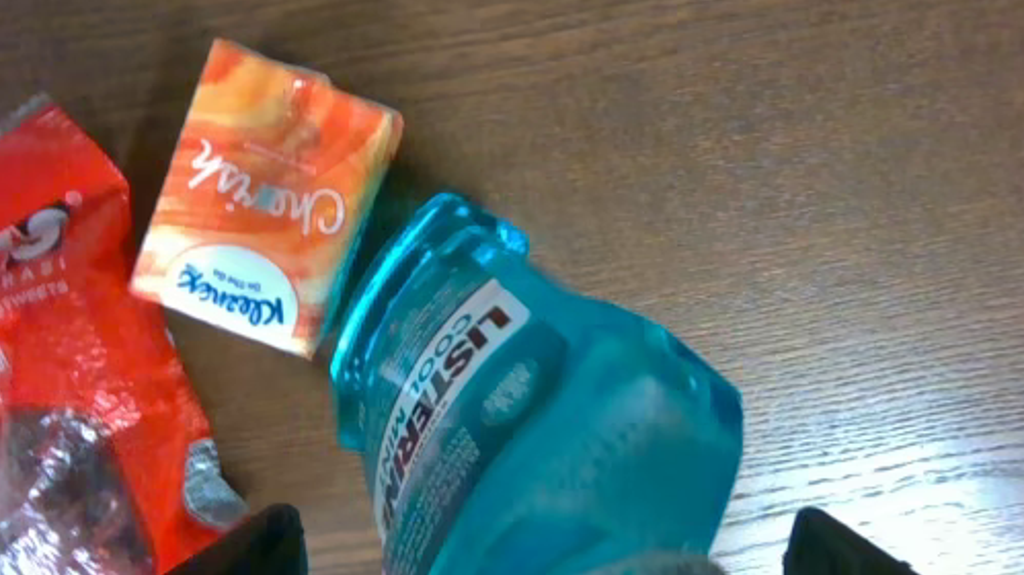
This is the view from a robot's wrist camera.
<question>Which one is more in the foreground, the orange tissue pack at (267, 198) or the blue mouthwash bottle at (528, 442)?</question>
<answer>blue mouthwash bottle</answer>
<question>Please estimate the real-world length of the orange tissue pack at (267, 198), taking its longest visible dimension. Measure in centimeters.</question>
<answer>7.8</answer>
<question>Estimate the camera's range to the red snack bag at (13, 360). Measure in centimeters.</question>
<answer>17.9</answer>
